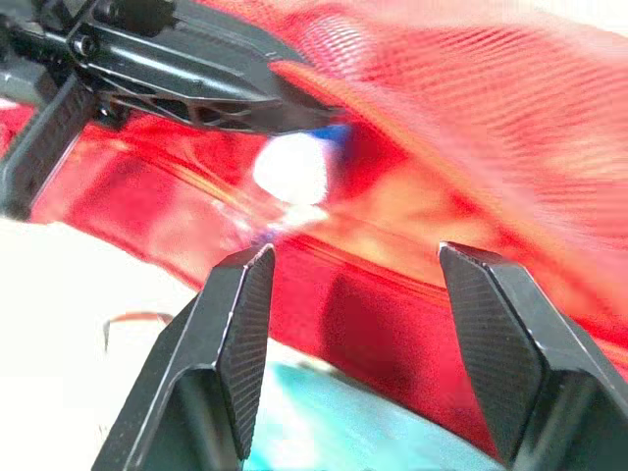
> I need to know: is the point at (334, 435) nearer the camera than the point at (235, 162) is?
Yep
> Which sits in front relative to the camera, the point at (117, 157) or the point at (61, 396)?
The point at (61, 396)
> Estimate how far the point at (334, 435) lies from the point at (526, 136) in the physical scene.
Approx. 0.118 metres
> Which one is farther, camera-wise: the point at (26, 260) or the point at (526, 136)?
The point at (26, 260)
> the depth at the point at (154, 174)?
Approx. 0.171 metres
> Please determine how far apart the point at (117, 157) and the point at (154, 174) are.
Approx. 0.021 metres
